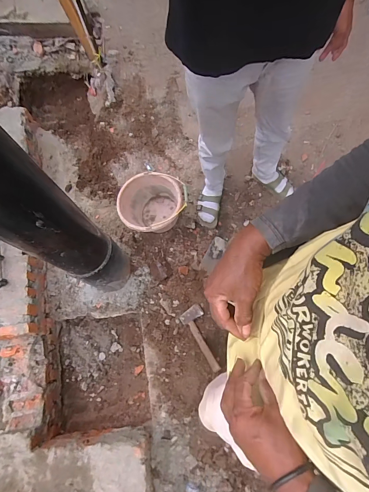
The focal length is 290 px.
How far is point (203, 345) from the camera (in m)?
1.198
